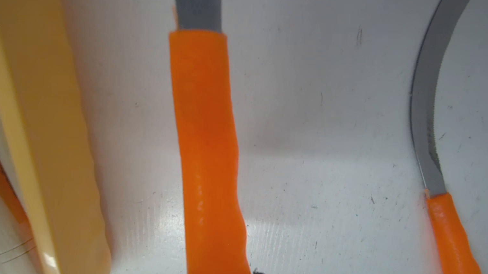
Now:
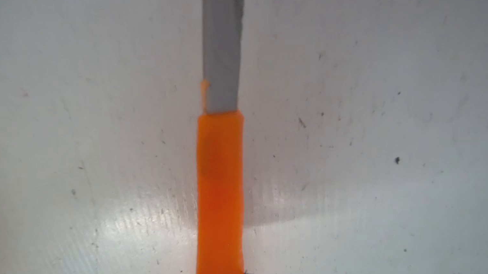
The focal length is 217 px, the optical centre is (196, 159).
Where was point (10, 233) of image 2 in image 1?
[160, 221]
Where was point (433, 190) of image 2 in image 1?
[435, 273]
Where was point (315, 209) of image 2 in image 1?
[358, 263]
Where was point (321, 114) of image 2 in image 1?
[379, 206]
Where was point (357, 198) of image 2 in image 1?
[386, 264]
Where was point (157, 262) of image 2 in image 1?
hidden
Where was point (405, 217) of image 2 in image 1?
out of view
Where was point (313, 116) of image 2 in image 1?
[373, 206]
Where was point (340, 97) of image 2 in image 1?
[392, 200]
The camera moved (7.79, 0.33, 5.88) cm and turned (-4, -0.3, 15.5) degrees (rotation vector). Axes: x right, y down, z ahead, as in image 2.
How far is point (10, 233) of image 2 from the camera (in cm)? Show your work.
Same point in image 1: (160, 221)
Lens distortion: small
With the camera's turn undone = (160, 221) rotated by (4, 0.3, -15.5) degrees = (177, 212)
Parallax in x = 177 - 10 = 167 px
Pixels from centre = 177 - 196 = -19 px
Depth = (focal length * move right - pixels from centre * move ahead) / parallax = (217 * 7.79 - (-19) * 5.88) / 167 = (1690.43 - (-111.72)) / 167 = 1802.15 / 167 = 10.8 cm
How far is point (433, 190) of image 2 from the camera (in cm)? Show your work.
Same point in image 1: (435, 273)
Lens distortion: small, but non-square pixels can throw off triangulation
Depth ≈ 10.9 cm
